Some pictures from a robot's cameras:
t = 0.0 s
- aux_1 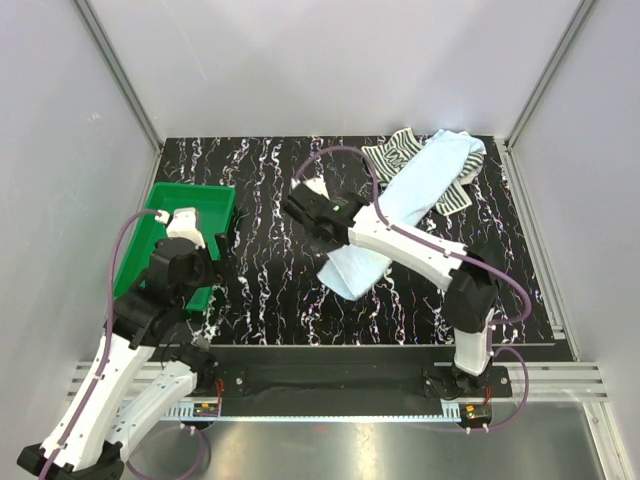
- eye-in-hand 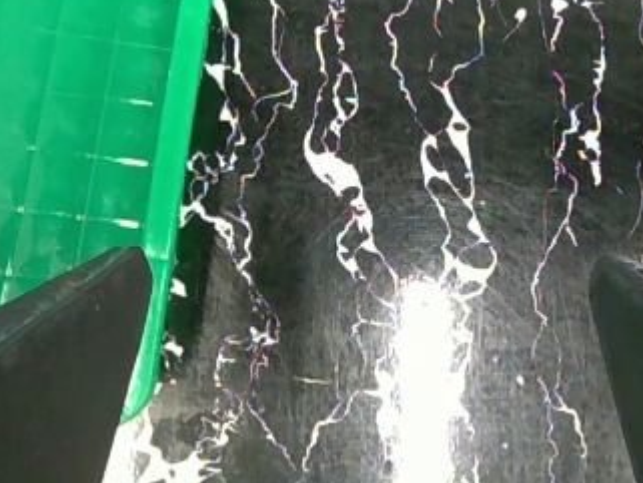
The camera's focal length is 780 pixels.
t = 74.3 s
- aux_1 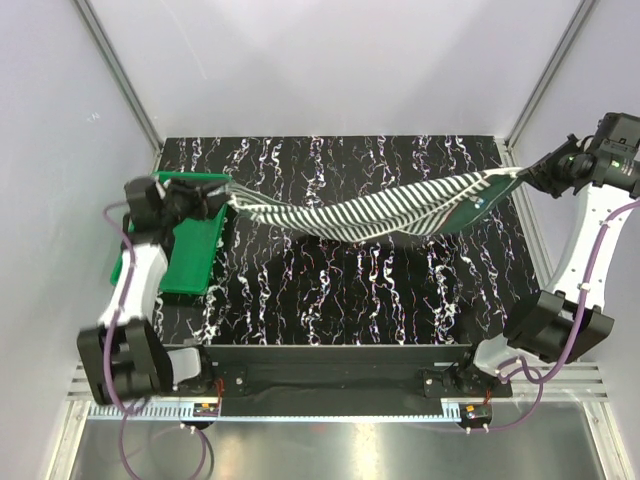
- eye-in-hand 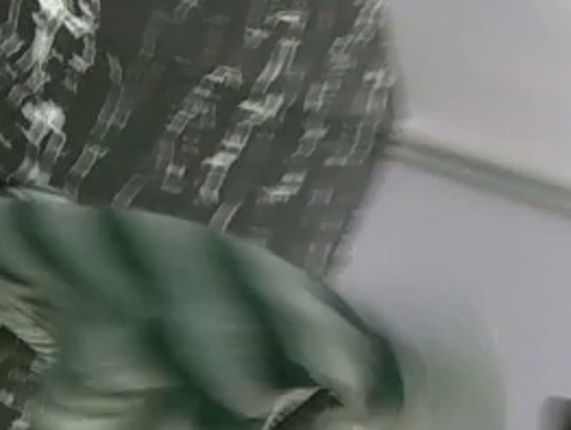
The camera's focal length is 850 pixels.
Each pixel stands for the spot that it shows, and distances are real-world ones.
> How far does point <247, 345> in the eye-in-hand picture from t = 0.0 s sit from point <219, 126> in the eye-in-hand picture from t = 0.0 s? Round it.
10 cm
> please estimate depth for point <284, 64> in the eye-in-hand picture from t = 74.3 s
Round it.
68 cm
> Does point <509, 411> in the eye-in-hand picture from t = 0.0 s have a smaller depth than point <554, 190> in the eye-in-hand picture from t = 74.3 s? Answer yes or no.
yes
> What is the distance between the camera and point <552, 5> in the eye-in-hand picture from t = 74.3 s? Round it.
72 cm
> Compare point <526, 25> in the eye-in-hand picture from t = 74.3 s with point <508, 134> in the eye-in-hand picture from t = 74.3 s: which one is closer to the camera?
point <526, 25> in the eye-in-hand picture from t = 74.3 s
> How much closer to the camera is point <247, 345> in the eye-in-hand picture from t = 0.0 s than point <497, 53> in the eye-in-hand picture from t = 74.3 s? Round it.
48 cm
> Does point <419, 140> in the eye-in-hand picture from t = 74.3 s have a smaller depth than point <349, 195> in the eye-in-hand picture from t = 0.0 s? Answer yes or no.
no
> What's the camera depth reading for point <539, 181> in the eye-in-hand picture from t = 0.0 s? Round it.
37 cm
